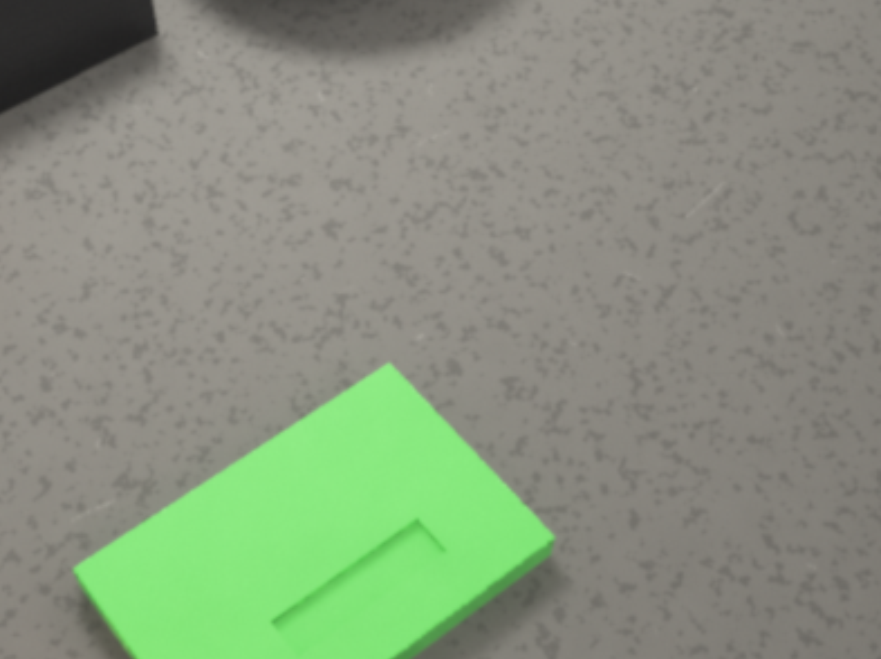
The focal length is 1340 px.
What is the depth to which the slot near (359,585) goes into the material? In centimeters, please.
0.3

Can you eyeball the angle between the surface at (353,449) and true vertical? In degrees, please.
90

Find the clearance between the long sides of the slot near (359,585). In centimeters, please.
1.6

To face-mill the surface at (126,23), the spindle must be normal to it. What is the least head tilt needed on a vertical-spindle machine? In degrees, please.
90

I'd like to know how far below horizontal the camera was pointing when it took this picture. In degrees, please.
54

